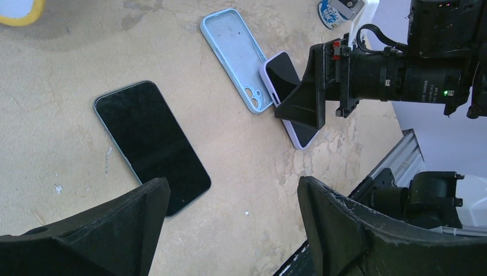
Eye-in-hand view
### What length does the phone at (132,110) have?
5.7 inches

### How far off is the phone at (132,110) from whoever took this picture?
10.4 inches

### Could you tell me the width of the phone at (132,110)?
2.7 inches

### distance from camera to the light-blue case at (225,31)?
14.1 inches

